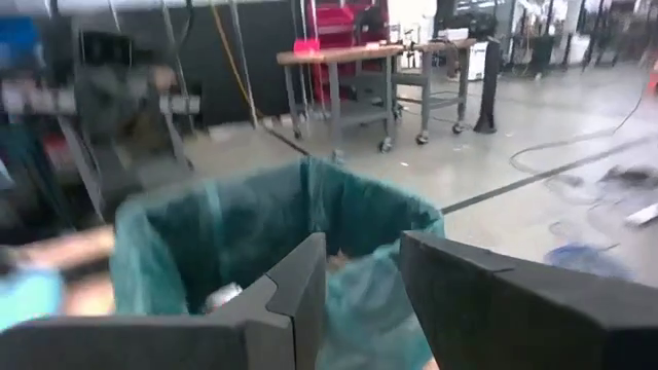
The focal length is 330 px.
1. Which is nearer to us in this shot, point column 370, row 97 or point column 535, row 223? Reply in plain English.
Point column 535, row 223, it seems.
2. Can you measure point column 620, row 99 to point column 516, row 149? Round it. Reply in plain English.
Roughly 2.5 meters.
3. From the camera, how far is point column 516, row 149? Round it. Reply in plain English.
It's roughly 3.1 meters from the lens.
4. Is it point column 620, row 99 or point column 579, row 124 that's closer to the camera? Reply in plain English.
Pretty sure it's point column 579, row 124.
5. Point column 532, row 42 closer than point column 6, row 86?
no
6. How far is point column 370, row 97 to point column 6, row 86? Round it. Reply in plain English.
Approximately 3.6 meters.
